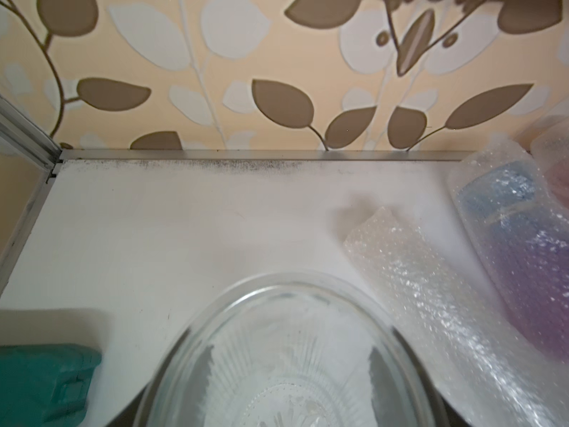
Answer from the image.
The spot at pixel (335, 269) sits 34.8 cm from the camera.
As the crow flies, the spot at pixel (268, 180) to the spot at pixel (469, 213) is 31.1 cm.
By my estimate, the spot at pixel (483, 115) is 39.4 cm from the camera.
The range from the camera to the spot at pixel (352, 290) is 33.3 cm.
The photo places the spot at pixel (455, 116) at a depth of 39.6 cm.
